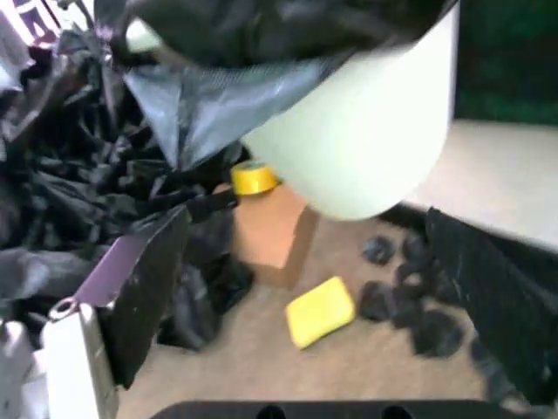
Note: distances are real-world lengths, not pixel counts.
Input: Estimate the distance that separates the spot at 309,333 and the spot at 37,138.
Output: Looks like 75.4 centimetres.
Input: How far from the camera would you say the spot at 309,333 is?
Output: It's roughly 48.8 centimetres from the lens.
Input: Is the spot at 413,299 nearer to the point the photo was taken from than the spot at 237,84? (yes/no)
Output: No.
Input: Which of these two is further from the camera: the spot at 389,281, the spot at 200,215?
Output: The spot at 200,215 lies farther out.
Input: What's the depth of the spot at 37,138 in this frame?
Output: 70.9 centimetres.
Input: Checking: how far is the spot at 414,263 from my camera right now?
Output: Looks like 51.6 centimetres.
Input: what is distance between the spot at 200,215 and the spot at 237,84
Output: That's roughly 59.1 centimetres.
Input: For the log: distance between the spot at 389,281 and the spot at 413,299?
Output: ~5.3 centimetres
